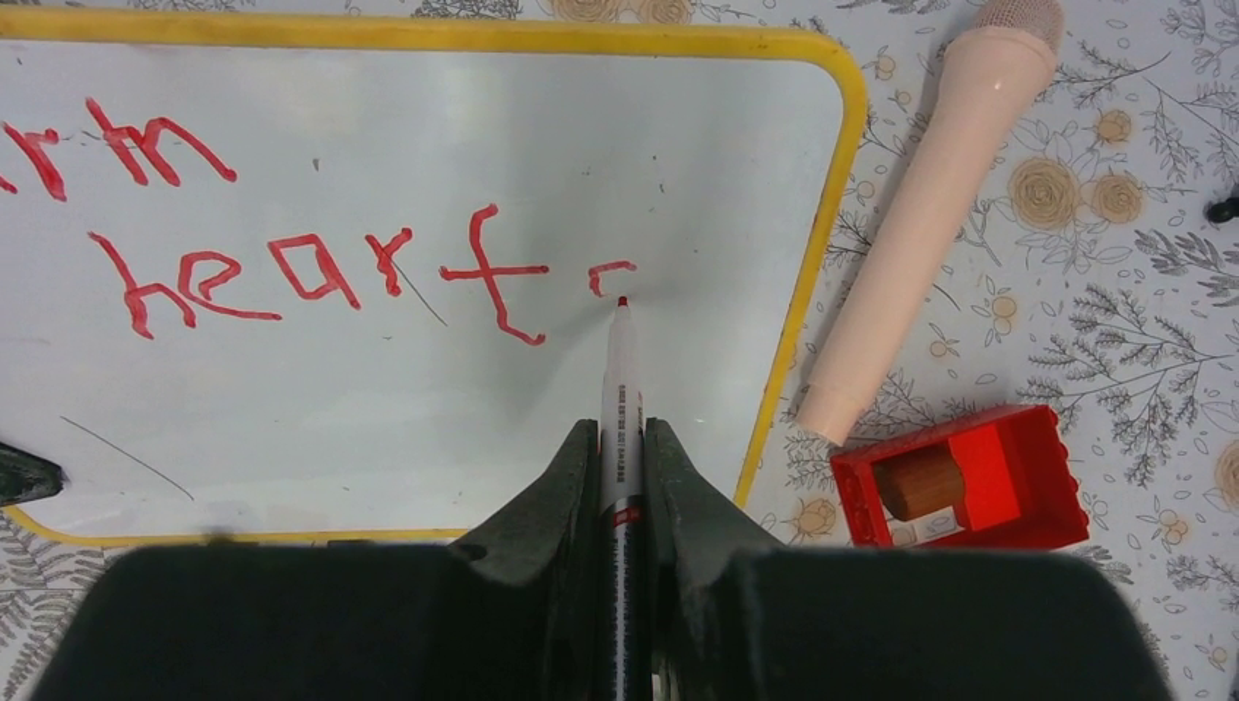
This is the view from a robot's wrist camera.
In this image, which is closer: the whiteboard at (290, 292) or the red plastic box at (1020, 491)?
The whiteboard.
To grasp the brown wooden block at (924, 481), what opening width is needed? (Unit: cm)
3.8cm.
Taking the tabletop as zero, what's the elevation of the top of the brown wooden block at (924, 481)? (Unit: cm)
3.1cm.
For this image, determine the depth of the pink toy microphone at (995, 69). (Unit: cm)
29.5cm.
